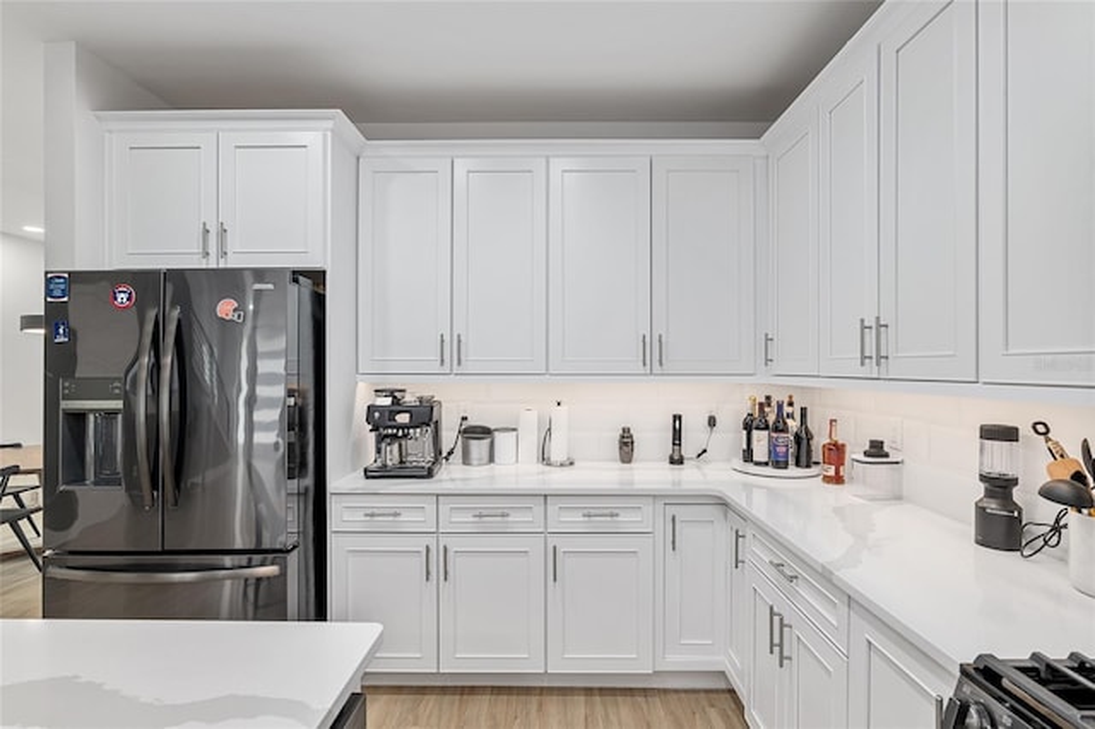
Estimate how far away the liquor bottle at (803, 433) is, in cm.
299.1
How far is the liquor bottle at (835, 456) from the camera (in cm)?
271.1
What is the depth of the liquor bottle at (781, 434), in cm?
296.1
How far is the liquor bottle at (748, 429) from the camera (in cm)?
312.7
